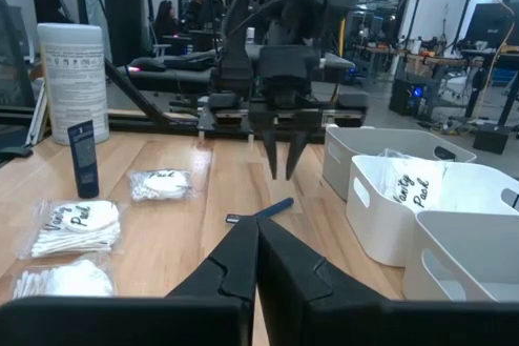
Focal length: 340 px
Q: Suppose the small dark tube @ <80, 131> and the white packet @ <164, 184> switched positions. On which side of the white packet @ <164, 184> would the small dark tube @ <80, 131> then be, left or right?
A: right
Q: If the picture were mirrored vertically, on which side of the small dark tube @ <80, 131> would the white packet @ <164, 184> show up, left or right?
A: right
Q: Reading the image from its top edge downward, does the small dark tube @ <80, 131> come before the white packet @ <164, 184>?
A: yes
